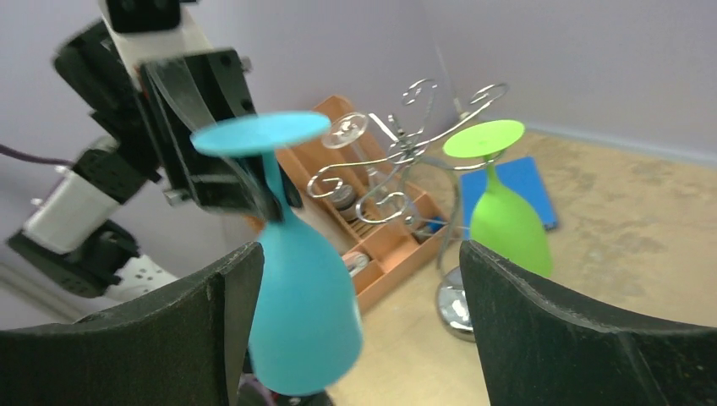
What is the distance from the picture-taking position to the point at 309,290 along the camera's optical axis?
0.220 metres

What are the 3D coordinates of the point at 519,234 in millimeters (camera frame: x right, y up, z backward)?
(154, -26, -367)

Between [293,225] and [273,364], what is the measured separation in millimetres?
91

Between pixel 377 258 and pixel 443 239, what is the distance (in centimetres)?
13.6

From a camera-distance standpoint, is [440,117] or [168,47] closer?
[168,47]

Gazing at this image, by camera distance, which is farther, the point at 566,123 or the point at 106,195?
the point at 566,123

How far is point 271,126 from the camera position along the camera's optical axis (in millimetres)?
201

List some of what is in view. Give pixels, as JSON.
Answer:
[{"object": "green glass", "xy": [503, 220]}, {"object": "rack", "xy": [397, 156]}]

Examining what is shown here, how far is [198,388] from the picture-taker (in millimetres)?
90

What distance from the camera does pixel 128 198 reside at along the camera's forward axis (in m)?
0.365

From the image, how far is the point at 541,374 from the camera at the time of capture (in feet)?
0.268

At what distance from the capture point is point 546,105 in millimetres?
809

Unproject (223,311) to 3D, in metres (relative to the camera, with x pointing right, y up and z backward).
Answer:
(-0.041, -0.030, -0.106)

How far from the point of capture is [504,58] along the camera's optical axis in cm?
81.7

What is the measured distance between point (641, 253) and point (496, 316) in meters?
0.575

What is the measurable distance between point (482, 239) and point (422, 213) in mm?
366

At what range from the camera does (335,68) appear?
2.795 ft

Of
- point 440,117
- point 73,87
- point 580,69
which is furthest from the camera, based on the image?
point 440,117
